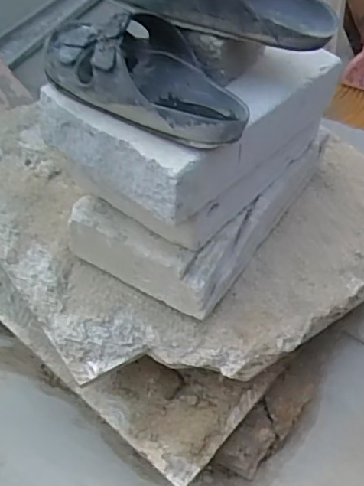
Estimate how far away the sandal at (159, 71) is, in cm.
56.5
